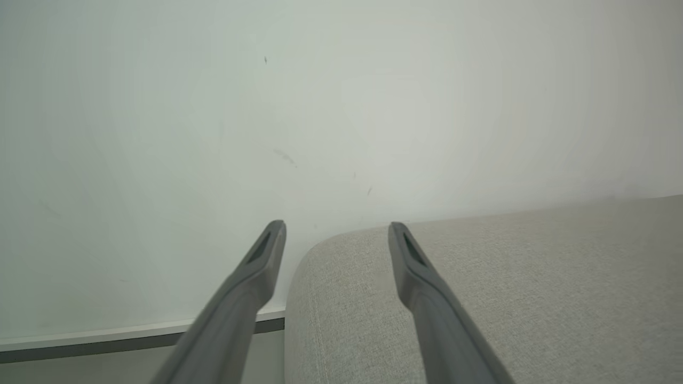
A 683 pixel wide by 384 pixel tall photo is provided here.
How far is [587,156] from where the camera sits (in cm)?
58.9

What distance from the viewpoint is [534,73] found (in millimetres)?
484

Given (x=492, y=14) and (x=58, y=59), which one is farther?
(x=492, y=14)

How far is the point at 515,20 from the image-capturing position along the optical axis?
1.435 ft

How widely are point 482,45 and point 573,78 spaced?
230 mm

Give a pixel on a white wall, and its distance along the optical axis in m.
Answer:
[320,106], 0.449 m

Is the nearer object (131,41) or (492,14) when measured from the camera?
(131,41)

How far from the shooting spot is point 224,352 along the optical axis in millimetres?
61

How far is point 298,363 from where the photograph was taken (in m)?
0.27

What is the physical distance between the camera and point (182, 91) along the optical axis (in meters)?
0.40

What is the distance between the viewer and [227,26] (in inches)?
14.81

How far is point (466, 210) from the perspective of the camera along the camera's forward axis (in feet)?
1.99

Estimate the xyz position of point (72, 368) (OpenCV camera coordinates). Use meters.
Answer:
(-0.579, 0.337, 0.531)

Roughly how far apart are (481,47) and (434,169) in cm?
23.2

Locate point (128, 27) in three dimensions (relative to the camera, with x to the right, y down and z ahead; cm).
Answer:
(-29.8, -26.7, 35.2)

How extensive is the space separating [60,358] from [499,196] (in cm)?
107.8

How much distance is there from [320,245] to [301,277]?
62 mm

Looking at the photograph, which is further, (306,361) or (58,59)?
(58,59)
